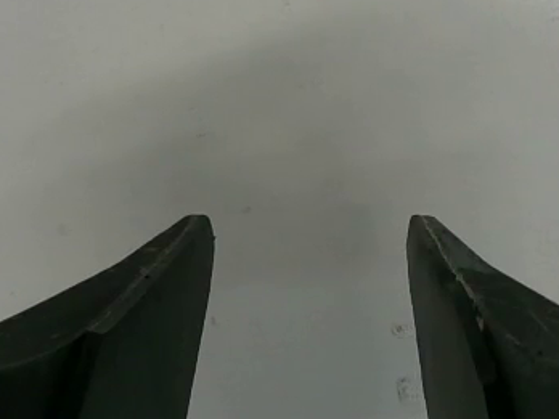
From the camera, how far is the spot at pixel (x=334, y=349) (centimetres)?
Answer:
20.2
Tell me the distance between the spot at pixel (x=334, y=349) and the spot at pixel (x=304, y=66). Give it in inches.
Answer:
3.5
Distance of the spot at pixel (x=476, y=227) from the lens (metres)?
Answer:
0.176
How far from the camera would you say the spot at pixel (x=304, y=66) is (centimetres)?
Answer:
17.8
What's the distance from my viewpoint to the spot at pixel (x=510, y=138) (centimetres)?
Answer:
16.6
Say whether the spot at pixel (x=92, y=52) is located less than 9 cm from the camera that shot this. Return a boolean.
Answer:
false
